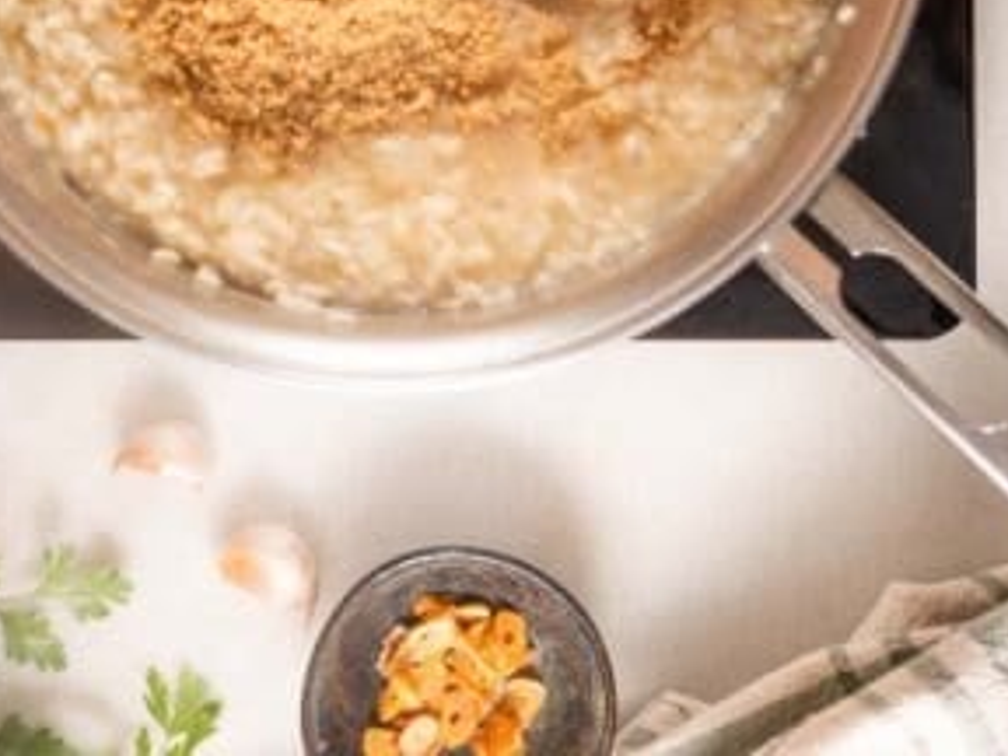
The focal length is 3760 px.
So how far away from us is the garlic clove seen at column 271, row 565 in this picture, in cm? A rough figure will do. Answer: Approx. 98 cm
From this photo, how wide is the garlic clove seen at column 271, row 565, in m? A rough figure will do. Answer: Approx. 0.02 m
